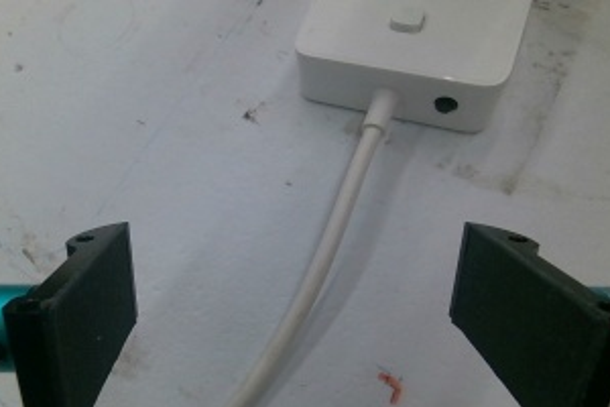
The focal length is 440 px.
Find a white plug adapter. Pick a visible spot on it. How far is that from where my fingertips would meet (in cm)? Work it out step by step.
Where the fingertips would meet: pixel (292, 273), depth ≈ 11.4 cm
White plug adapter: pixel (430, 49), depth ≈ 17.4 cm
Ahead = object depth - fingertip depth = 17.4 - 11.4 = 6.0 cm
Right of the fingertips ≈ 6.0 cm
Down from the fingertips ≈ -8.5 cm
Straight-line distance = sqrt(ahead^2 + right^2 + down^2) = sqrt(6.0^2 + 6.0^2 + (-8.5)^2) = 12.0 cm
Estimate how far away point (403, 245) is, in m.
0.176
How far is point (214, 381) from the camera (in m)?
0.170
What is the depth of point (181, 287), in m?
0.188
